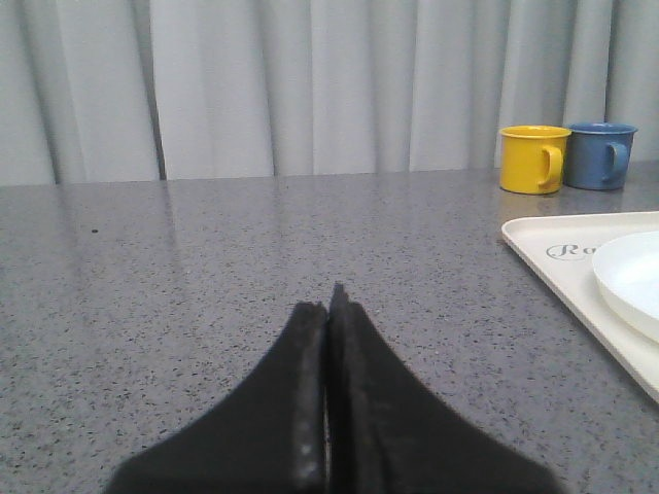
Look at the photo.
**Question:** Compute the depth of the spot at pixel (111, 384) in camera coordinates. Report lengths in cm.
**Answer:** The spot at pixel (111, 384) sits about 27.0 cm away.

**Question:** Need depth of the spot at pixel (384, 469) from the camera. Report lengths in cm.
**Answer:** 6.1 cm or so.

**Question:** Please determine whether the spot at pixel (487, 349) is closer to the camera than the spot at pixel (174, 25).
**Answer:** Yes

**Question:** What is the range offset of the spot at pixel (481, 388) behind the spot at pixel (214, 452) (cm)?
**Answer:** Approximately 19.2 cm.

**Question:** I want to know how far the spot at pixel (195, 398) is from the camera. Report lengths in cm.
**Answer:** It's about 25.6 cm away.

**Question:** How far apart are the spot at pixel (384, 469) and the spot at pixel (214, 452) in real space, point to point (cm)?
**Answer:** The distance is about 2.0 cm.

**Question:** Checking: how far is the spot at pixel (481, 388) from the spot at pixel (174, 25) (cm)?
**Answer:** It's about 56.7 cm.

